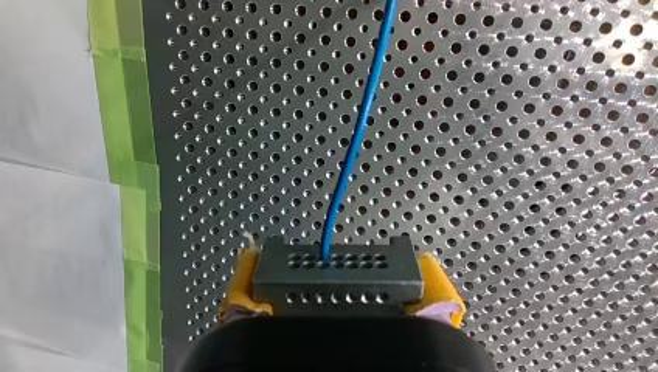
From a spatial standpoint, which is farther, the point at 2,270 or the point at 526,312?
the point at 2,270

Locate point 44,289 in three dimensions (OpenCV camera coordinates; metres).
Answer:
(-0.324, 0.102, 0.531)

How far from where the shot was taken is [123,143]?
432mm

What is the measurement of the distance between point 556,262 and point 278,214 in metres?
0.243

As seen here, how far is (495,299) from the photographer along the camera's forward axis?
418 mm

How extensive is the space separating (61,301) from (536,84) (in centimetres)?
53.1

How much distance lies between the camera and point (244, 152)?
1.355ft

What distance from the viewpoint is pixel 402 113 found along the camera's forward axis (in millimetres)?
376

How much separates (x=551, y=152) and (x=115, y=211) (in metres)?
0.399

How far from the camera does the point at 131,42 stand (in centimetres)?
39.7

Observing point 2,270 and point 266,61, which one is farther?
point 2,270

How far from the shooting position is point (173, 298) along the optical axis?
19.15 inches

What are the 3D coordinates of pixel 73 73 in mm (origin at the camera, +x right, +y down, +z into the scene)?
(-229, -112, 417)

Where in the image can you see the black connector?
[337, 272]

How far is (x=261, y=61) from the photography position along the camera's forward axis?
1.250ft

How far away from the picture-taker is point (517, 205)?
15.12 inches

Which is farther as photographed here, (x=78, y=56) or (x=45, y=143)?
(x=45, y=143)

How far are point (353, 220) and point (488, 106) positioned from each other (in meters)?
0.148
